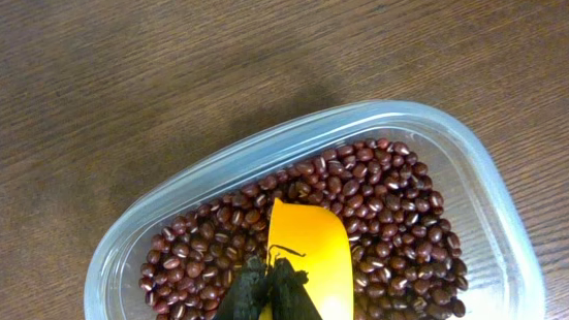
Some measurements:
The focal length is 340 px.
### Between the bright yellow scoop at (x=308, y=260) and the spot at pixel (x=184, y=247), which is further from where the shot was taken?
the spot at pixel (x=184, y=247)

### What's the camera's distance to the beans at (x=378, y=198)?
approx. 15.3 cm

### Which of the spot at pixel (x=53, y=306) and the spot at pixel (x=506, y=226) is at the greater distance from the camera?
the spot at pixel (x=53, y=306)

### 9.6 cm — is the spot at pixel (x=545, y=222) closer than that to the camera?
no

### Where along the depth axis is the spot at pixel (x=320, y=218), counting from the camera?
approx. 13.0 cm

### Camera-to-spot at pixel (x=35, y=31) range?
approx. 19.0 cm

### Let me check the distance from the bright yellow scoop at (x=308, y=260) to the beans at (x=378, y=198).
approx. 5.3 cm

